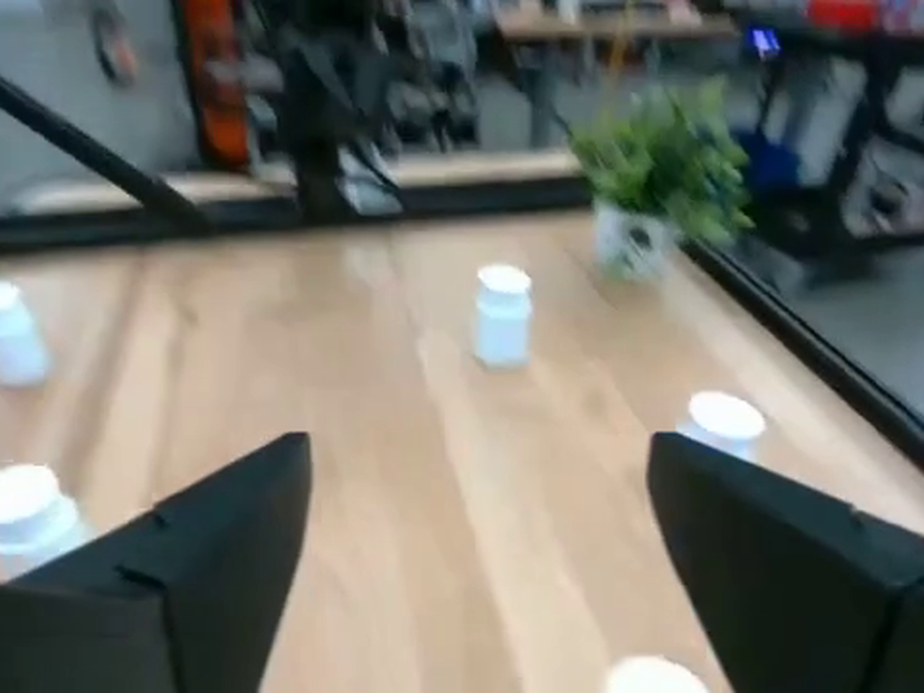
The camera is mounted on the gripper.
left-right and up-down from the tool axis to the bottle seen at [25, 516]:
left: 195mm / down: 120mm
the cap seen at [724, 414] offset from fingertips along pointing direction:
209mm
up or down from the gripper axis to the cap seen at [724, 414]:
down
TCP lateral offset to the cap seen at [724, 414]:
right: 157mm
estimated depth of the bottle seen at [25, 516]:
291mm
